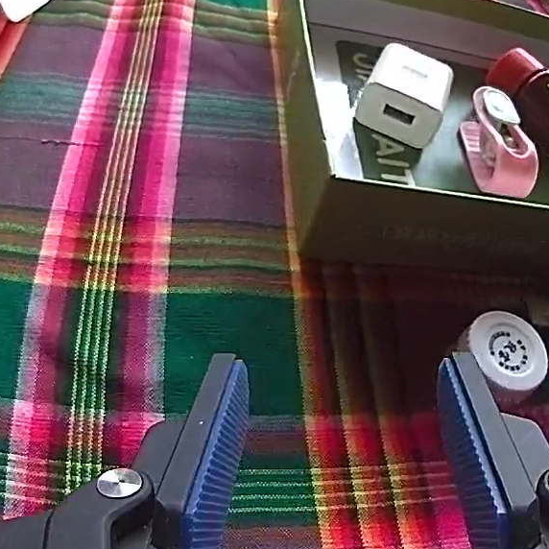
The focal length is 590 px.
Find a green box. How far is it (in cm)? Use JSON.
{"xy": [494, 227], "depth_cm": 17.8}
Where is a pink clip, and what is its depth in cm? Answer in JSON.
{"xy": [500, 147], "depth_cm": 21.4}
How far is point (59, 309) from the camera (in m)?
0.15
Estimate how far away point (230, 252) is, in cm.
17.7
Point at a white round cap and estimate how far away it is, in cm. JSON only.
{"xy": [507, 353], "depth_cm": 15.8}
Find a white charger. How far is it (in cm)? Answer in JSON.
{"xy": [404, 96], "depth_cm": 22.0}
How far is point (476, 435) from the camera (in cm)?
9.1
